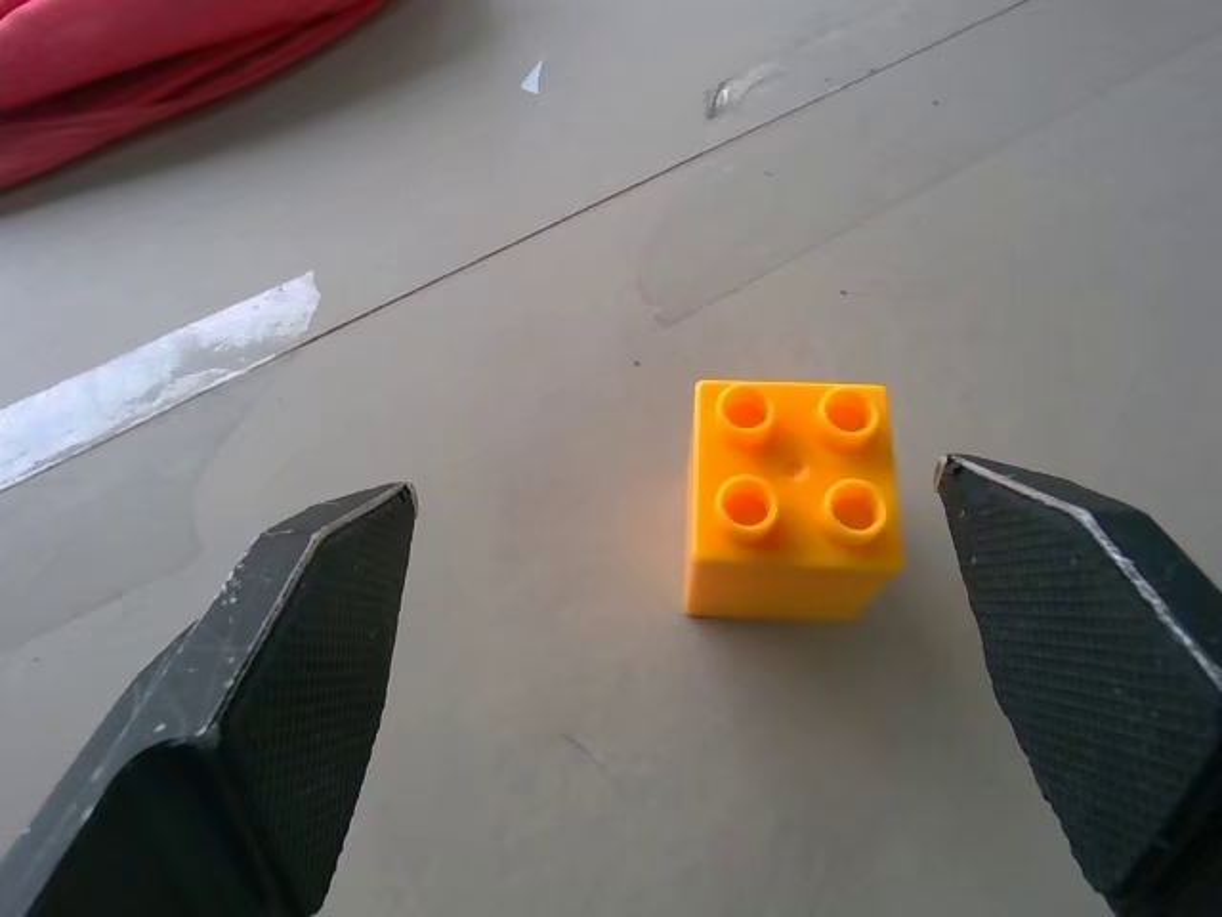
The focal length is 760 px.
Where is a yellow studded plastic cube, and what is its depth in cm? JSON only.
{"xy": [793, 497], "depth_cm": 11.1}
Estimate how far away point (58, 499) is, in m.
0.16
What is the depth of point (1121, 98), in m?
0.19
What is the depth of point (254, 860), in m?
0.06
